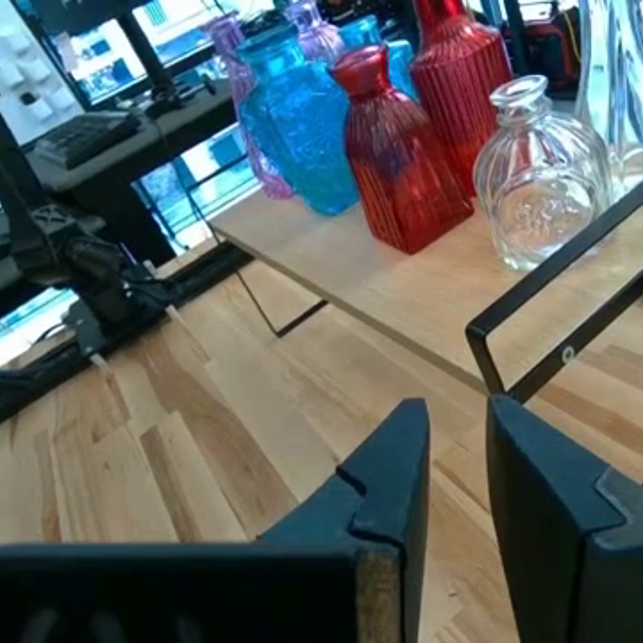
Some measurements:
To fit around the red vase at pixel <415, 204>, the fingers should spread 5 centimeters.
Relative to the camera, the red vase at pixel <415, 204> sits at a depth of 34 centimeters.
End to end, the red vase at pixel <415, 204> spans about 11 centimeters.
